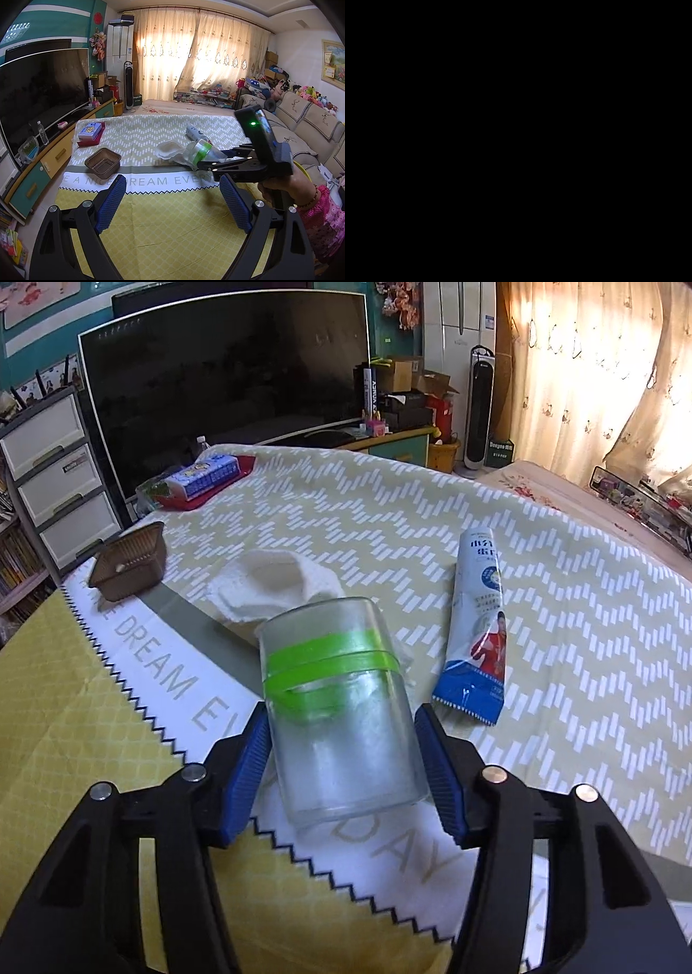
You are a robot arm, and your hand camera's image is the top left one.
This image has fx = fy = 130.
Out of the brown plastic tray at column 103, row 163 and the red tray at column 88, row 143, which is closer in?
the brown plastic tray
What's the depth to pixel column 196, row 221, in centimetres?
18.9 centimetres
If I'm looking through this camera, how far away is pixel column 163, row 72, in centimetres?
252.5 centimetres
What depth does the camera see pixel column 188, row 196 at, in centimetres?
23.2 centimetres
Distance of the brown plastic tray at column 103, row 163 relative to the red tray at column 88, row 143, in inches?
3.8 inches
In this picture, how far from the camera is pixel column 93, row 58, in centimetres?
163.2 centimetres
